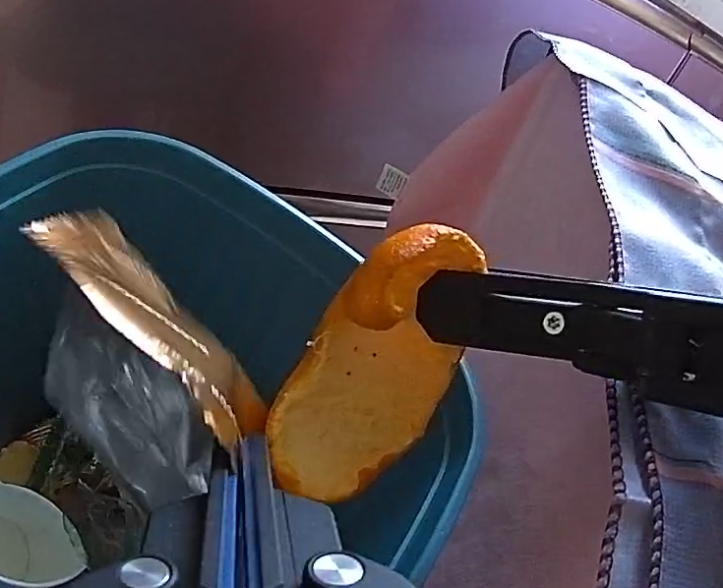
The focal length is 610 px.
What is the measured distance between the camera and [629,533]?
5.09 inches

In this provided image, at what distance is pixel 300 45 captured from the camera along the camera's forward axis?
18.35 inches

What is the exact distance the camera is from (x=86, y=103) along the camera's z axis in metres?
0.449

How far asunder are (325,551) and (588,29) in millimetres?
573

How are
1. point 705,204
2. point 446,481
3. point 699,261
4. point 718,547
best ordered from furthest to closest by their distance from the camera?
point 705,204 > point 699,261 > point 446,481 > point 718,547

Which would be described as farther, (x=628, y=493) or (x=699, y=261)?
(x=699, y=261)

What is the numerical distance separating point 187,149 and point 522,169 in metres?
0.176

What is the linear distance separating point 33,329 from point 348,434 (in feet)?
0.554

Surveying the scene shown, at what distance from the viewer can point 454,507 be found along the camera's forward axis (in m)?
0.171

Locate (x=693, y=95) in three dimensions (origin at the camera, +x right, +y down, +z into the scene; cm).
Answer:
(42.2, -23.6, 63.8)

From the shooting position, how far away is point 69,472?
0.263 meters

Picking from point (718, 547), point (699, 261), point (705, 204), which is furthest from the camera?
point (705, 204)

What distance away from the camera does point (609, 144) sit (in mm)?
248

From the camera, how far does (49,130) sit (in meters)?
0.458

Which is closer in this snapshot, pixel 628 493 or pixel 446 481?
pixel 628 493

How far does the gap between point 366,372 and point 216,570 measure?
3.24 inches

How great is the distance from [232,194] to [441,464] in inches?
4.93

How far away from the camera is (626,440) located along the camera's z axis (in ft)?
0.493

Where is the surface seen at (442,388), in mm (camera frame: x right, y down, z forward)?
(23, 26, 166)

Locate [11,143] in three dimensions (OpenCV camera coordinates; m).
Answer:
(-0.300, -0.136, 0.453)

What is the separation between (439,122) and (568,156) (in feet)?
1.109

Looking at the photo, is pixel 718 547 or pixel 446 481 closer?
pixel 718 547

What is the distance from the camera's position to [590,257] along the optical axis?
0.692ft
